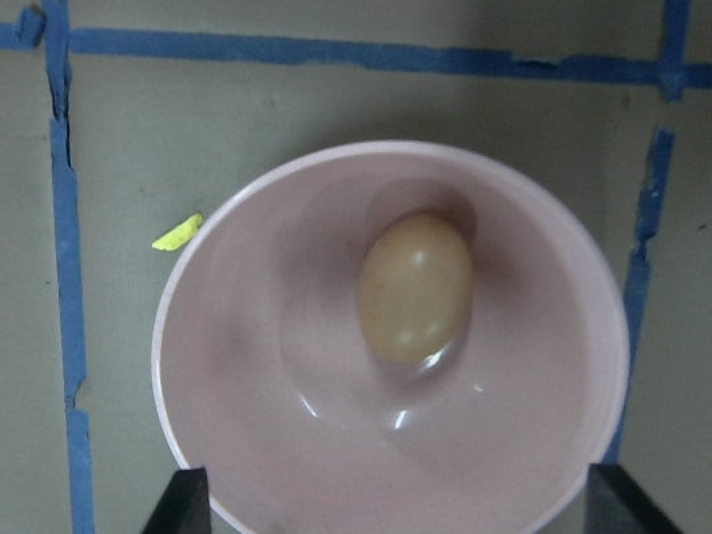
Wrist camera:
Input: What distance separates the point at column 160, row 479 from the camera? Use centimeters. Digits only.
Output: 26.1
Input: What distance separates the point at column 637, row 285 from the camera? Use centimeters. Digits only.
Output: 24.1
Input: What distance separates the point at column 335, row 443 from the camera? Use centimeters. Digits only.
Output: 23.2
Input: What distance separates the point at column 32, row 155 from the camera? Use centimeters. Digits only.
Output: 21.9
